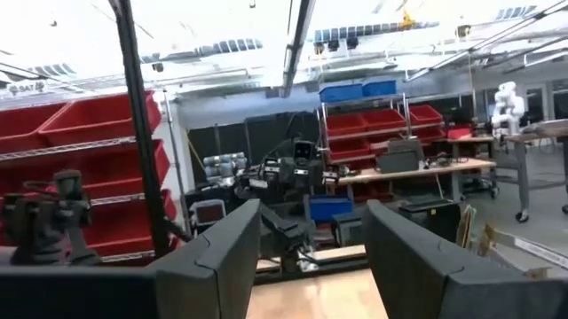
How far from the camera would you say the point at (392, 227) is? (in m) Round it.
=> approx. 0.08 metres
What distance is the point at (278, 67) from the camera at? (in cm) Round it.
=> approx. 474 centimetres
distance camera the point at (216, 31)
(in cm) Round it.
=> approx. 395 centimetres
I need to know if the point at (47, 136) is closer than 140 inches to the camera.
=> yes
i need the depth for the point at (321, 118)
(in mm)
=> approx. 4230 millimetres
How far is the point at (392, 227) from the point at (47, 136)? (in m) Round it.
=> approx. 2.11 metres
